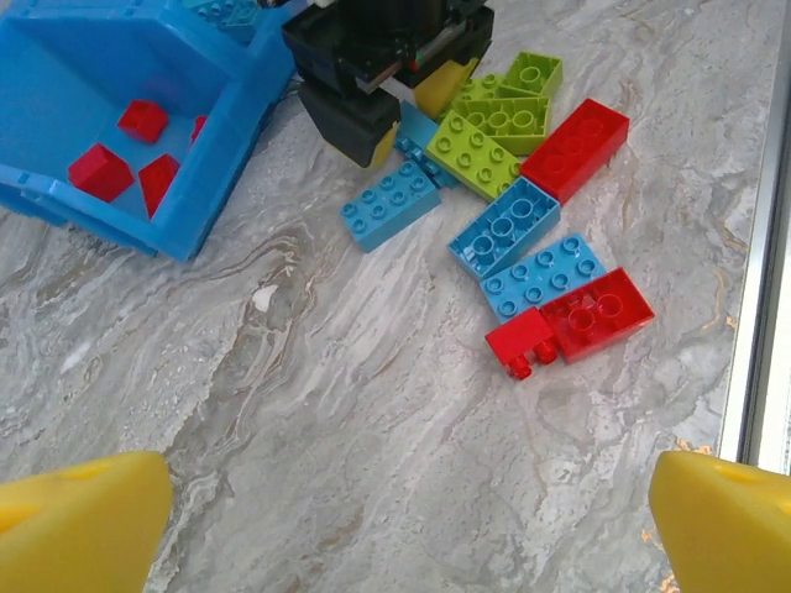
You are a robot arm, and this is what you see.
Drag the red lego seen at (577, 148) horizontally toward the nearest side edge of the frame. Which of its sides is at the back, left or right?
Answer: left
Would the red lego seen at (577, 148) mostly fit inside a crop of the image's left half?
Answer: no
